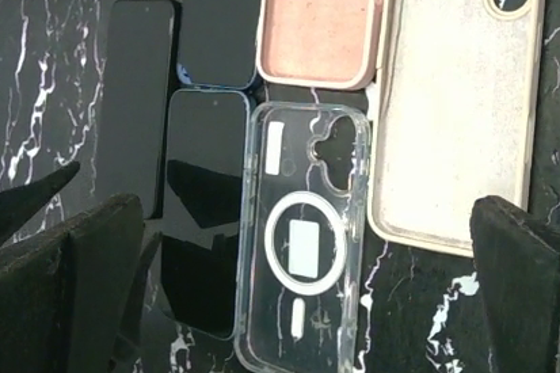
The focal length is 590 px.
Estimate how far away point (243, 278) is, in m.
0.338
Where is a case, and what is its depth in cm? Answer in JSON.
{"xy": [463, 19], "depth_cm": 27.3}
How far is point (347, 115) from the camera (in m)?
0.308
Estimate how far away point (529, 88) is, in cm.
24.7
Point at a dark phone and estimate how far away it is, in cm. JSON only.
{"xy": [208, 118], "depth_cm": 35.6}
